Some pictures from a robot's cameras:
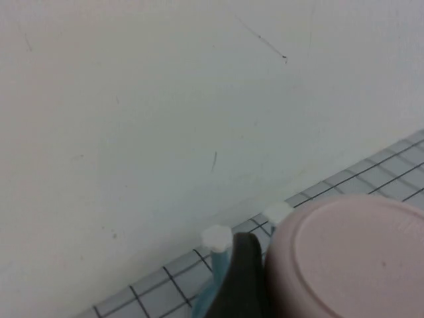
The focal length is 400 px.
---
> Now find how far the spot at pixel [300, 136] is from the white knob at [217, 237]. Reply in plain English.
approx 11 inches
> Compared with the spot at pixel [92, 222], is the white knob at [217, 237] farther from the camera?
No.
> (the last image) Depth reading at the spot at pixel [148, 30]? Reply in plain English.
Around 15 inches.
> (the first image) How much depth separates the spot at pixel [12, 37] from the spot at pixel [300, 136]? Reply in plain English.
My estimate is 11 inches.
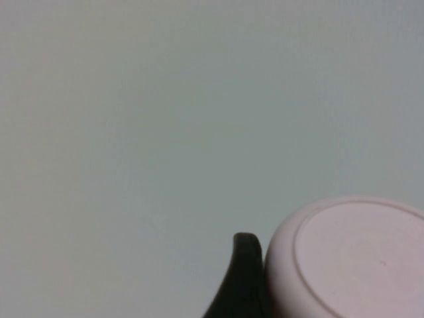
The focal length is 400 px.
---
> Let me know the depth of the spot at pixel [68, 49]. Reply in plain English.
Depth: 16 inches.
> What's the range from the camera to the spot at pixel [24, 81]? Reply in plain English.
It's about 15 inches away.
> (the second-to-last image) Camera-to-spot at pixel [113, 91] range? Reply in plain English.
16 inches, roughly.
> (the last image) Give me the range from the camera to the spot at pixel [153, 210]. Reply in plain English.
About 15 inches from the camera.
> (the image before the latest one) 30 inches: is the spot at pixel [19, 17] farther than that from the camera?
No.
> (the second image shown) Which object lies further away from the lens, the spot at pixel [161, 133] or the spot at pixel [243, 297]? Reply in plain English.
The spot at pixel [161, 133] is further away.
